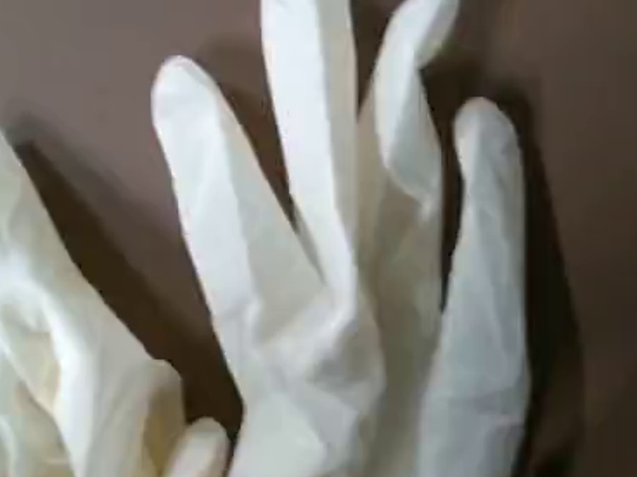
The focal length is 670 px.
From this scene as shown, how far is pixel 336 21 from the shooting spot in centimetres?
12.7

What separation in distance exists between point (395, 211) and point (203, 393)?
2.27 inches

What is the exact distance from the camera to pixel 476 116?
0.433ft

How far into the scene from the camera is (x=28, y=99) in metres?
0.145

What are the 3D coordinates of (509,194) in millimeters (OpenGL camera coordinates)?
(38, 9, -131)

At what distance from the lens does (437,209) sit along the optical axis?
131mm

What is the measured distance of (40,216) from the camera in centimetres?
14.2

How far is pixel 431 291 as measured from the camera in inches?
5.15

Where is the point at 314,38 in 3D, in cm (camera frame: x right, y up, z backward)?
(-0.1, 3.6, -12.4)

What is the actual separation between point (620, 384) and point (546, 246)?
3.4 centimetres

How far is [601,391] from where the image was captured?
13.9cm

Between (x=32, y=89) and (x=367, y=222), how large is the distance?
7.7 cm

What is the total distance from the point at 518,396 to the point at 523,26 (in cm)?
7.6

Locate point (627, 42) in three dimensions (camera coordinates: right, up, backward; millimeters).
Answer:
(64, 41, -138)

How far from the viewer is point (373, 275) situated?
0.128m

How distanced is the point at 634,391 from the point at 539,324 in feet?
0.085

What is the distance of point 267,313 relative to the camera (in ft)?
0.403
